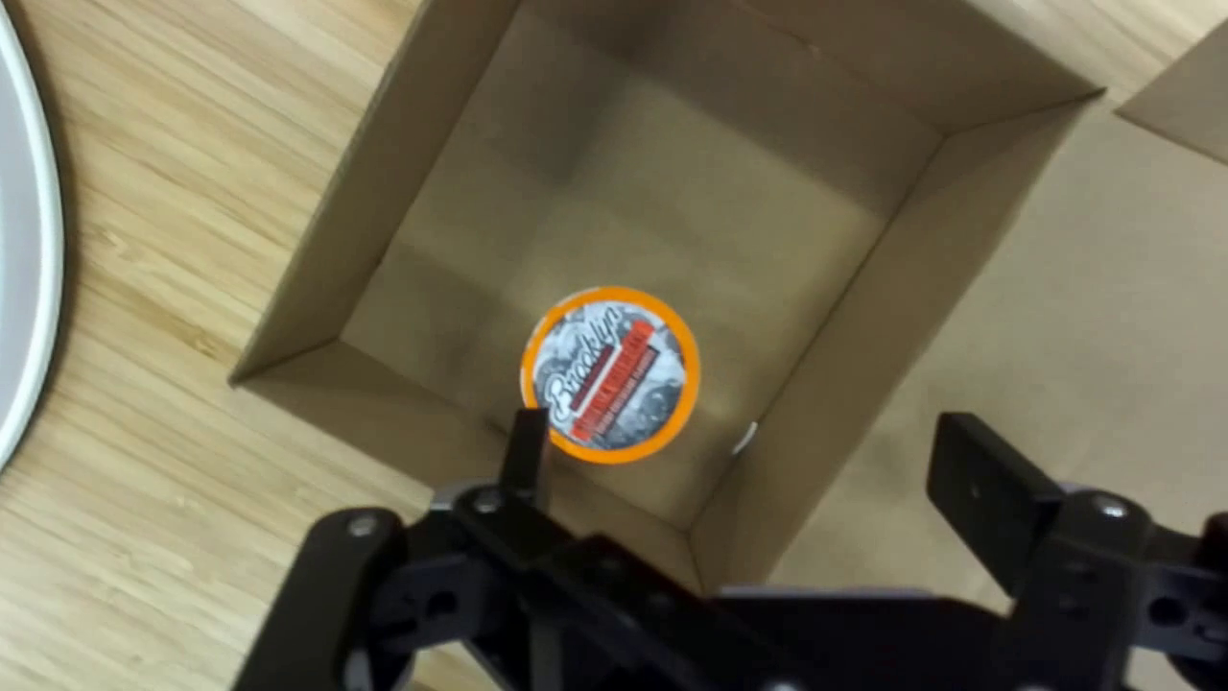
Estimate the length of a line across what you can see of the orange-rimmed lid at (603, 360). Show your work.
Physical span ~ 5.0 cm
Endpoints: (561, 302), (664, 445)
Apparent span = sqrt((664 - 561)**2 + (445 - 302)**2) = 176 px
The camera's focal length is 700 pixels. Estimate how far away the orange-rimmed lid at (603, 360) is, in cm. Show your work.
Distance = focal length * physical span / apparent span = 700 * 5.0 / 176 = 19.9 cm
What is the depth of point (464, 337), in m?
0.242
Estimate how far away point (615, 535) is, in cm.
21.5
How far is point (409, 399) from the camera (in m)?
0.225
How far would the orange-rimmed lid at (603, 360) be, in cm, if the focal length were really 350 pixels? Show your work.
Distance = focal length * physical span / apparent span = 350 * 5.0 / 176 = 9.9 cm
